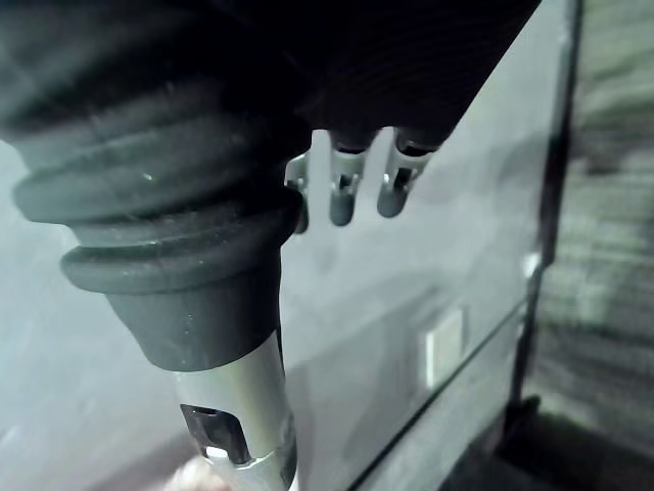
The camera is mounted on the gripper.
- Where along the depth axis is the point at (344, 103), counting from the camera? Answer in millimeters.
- 79 millimeters
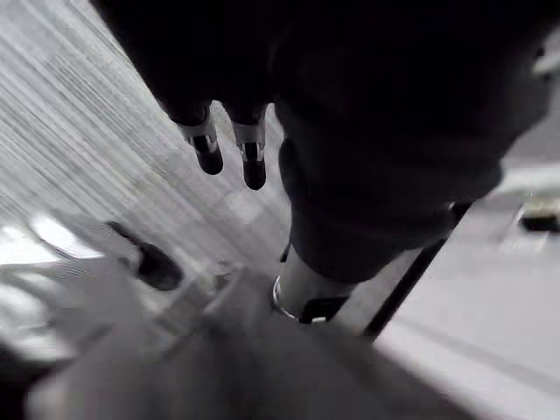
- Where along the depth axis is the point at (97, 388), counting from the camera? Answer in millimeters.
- 173 millimeters
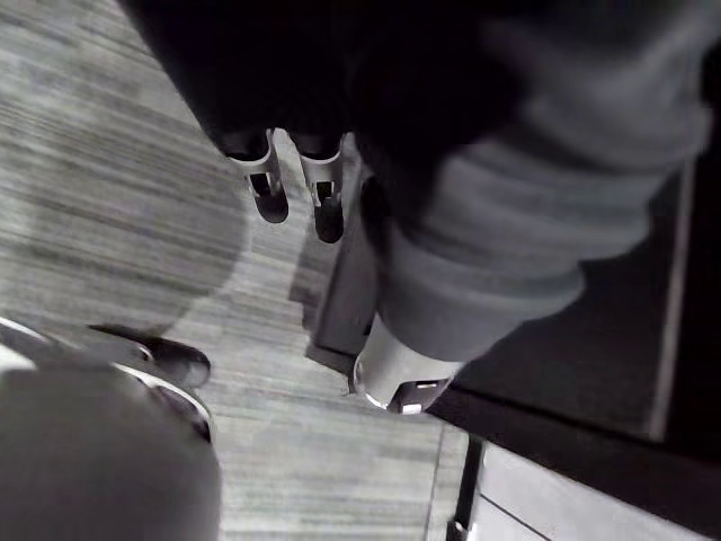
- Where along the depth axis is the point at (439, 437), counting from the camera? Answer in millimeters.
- 715 millimeters
